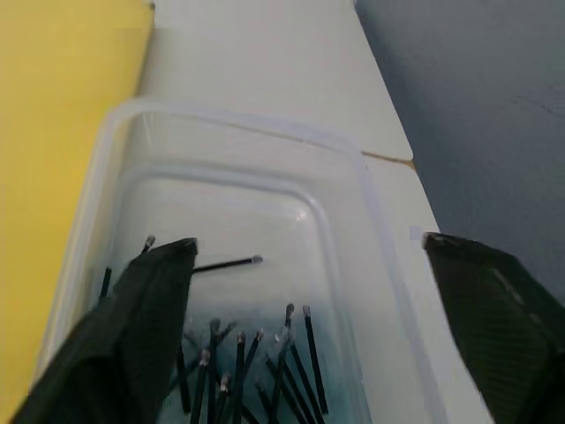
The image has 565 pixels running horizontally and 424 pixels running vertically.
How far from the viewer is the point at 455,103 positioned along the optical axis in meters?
0.395

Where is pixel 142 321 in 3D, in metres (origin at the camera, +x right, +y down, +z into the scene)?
(-0.026, 0.020, 0.064)

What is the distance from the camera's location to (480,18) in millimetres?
366

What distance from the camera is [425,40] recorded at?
0.436 metres

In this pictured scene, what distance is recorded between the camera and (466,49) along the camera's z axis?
381 millimetres

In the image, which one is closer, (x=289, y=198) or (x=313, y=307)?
(x=313, y=307)

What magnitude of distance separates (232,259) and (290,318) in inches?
1.68

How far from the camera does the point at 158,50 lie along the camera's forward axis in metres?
0.261

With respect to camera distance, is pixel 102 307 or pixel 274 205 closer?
pixel 102 307

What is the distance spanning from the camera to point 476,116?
0.371m

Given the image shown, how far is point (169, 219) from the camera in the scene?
0.183m

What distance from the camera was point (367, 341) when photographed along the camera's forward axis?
7.24 inches

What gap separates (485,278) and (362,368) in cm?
12.1

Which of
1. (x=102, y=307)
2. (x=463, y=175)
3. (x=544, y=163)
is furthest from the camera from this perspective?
(x=463, y=175)

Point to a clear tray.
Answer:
(222, 120)

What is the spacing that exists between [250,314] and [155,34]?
0.233m

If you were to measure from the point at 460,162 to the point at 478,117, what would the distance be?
51 millimetres

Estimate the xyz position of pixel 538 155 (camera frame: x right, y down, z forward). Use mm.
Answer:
(240, -54, 316)
